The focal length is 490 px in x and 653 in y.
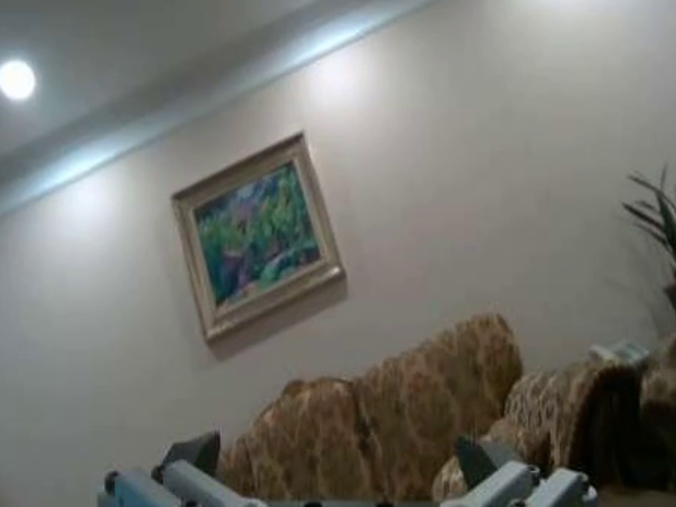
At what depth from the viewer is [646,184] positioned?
263.9 cm

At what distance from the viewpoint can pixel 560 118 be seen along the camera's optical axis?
9.458 feet

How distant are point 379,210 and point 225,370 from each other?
108.1 cm

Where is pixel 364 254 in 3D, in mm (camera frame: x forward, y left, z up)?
(2740, -141, -6)

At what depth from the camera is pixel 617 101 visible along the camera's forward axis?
2898 mm

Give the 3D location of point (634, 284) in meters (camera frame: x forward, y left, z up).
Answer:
(2.698, -1.589, -0.129)

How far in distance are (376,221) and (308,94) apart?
70.1 centimetres

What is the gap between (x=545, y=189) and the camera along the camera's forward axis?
2804mm

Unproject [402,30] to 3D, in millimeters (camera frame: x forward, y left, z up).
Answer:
(2991, -376, 991)

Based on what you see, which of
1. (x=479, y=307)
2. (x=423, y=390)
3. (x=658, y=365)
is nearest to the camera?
(x=658, y=365)

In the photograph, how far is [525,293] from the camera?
8.831 feet

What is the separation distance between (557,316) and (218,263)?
1.861 meters

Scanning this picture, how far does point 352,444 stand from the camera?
2.229 m

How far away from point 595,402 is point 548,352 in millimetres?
1031

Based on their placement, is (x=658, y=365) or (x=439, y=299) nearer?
(x=658, y=365)

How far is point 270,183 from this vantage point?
9.140ft

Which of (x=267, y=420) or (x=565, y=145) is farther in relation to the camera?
(x=565, y=145)

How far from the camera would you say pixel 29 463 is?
2506mm

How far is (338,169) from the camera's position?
2.831 metres

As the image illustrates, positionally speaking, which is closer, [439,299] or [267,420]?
[267,420]

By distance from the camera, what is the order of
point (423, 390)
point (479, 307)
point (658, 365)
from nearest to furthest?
point (658, 365)
point (423, 390)
point (479, 307)

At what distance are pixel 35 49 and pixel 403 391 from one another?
2.193 meters

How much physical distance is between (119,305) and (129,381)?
32.5cm
